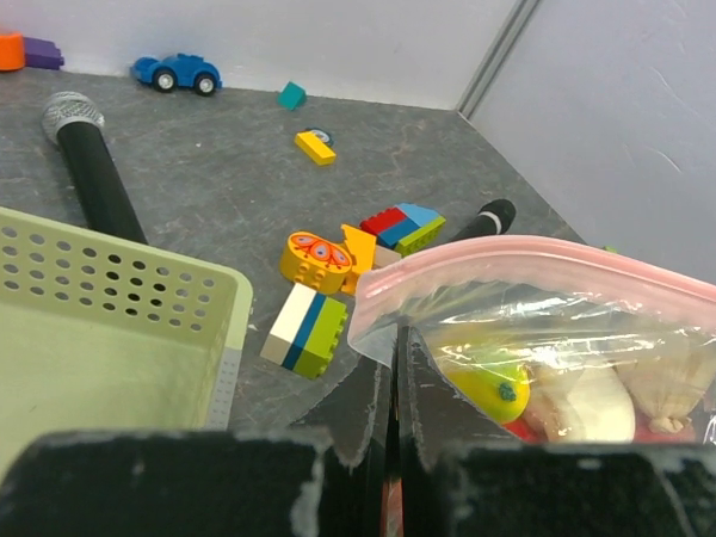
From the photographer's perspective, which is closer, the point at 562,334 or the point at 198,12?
the point at 562,334

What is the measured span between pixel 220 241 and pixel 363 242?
0.137 m

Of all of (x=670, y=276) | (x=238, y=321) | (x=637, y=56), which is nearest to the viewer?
(x=670, y=276)

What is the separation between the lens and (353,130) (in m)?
0.747

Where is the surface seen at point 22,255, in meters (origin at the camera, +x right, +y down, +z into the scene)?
(-0.211, -0.008, 0.343)

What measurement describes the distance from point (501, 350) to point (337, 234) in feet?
1.396

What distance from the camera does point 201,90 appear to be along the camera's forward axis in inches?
25.44

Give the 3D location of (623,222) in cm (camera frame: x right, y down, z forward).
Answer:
(42.1, -7.3, 78.4)

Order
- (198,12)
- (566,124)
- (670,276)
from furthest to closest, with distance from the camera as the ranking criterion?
(566,124) → (198,12) → (670,276)

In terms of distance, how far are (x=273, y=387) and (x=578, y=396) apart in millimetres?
285

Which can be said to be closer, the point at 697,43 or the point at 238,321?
the point at 238,321

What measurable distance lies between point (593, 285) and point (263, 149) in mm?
534

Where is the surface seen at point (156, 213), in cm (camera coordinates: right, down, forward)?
(-18.3, -5.1, 48.9)

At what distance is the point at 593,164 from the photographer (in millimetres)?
812

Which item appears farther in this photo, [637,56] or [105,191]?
[637,56]

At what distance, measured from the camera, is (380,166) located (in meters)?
0.707

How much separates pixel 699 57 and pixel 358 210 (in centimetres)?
52.8

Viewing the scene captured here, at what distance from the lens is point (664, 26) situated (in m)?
0.708

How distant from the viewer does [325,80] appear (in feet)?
2.596

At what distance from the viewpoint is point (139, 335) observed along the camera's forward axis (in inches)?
15.40

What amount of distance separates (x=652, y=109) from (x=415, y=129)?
358 mm

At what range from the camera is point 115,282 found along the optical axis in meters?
0.360

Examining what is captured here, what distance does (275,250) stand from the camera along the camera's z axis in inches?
20.24
